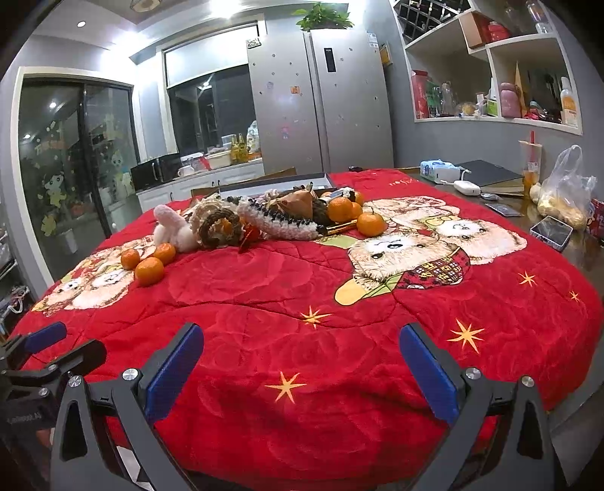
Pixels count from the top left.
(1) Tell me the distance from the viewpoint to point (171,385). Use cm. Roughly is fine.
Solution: Roughly 7 centimeters.
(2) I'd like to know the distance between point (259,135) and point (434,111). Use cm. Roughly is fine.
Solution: Roughly 109 centimeters.
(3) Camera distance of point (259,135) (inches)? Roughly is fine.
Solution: Roughly 53 inches.
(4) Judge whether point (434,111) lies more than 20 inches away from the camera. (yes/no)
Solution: Yes.
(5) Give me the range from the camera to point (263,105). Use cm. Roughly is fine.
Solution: Roughly 126 centimeters.
